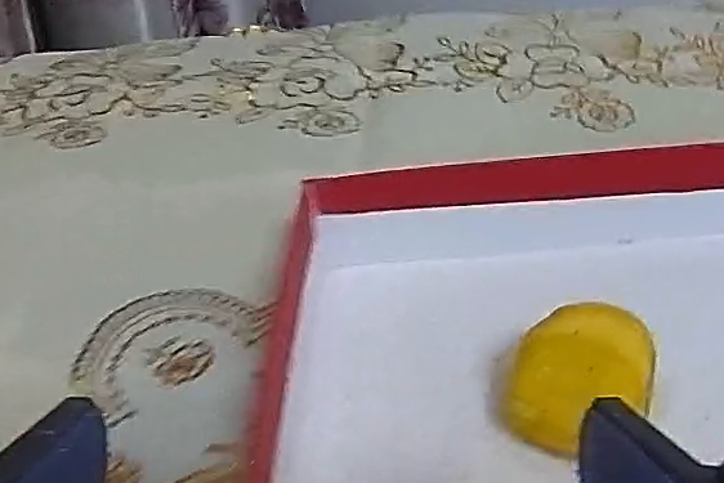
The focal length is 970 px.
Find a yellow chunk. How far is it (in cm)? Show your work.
Position in the image: (585, 352)
Edges: (513, 359), (650, 398)
Size in pixels = sqrt((650 - 513)**2 + (398 - 359)**2) = 142 px
Real size ~ 3.9 cm
Depth = focal length * real size / size in pixels = 970 * 3.9 / 142 = 26.6 cm
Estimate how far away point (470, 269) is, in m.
0.32
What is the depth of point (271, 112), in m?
0.45
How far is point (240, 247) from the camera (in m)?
0.36
